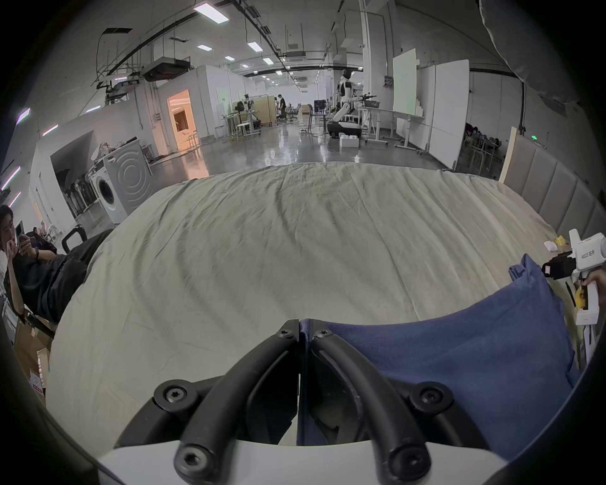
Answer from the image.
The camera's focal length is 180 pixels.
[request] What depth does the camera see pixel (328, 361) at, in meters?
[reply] Around 0.072 meters.
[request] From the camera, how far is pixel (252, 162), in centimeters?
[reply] Around 262.0 centimeters.
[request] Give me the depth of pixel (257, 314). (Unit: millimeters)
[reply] Around 217 millimeters.
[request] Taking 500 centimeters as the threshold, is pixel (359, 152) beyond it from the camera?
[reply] No.
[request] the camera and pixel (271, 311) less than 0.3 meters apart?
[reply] Yes.
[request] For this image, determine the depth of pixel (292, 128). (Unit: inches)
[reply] Around 187.2 inches.
